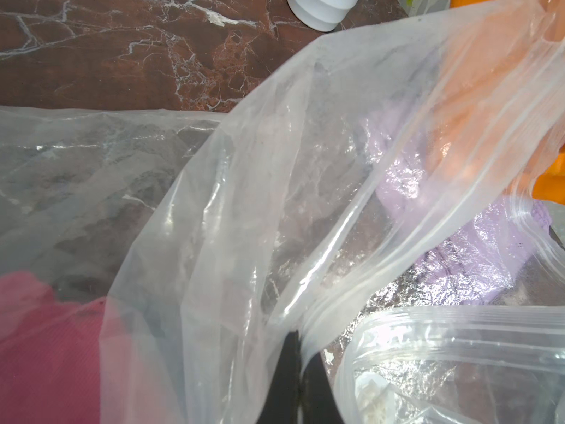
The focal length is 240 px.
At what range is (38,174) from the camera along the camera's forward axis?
195mm

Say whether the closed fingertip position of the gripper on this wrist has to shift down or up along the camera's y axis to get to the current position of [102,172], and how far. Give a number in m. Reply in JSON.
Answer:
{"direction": "up", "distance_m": 0.081}

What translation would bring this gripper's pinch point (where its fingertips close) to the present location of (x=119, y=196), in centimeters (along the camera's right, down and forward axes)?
(-14.2, -6.2, 11.3)

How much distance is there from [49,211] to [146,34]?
0.642ft

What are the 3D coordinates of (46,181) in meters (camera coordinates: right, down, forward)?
(-0.179, -0.022, 0.195)

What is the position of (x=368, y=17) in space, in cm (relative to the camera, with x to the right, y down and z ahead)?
(16.3, -34.3, 43.1)

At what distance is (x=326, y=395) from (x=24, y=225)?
23.0 centimetres

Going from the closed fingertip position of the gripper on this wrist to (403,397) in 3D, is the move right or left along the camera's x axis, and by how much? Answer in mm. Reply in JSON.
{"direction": "right", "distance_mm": 103}

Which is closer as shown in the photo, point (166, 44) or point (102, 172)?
point (102, 172)

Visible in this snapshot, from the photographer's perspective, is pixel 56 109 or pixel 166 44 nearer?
pixel 56 109

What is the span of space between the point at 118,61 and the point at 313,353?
0.989 ft

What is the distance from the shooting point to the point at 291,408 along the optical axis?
6.1 cm

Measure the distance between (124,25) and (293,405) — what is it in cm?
34.7

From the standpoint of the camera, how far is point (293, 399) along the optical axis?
65 millimetres

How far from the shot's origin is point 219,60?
0.940 feet

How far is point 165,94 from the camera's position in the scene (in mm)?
251

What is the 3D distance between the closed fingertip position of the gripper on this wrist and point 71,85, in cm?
28.0

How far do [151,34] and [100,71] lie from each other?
2.81 inches

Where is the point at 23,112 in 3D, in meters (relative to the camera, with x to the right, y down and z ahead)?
(-0.206, -0.075, 0.206)

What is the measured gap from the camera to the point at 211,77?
27.6cm

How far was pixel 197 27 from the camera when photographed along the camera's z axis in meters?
0.292

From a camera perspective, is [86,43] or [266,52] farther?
[266,52]

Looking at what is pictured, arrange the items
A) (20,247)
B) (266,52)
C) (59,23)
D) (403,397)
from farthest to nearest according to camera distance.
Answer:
(266,52), (59,23), (403,397), (20,247)

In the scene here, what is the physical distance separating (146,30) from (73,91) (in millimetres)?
101

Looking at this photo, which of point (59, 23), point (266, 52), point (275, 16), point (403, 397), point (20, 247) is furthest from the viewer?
point (275, 16)

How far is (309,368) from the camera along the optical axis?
7.4cm

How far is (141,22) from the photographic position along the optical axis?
0.268 m
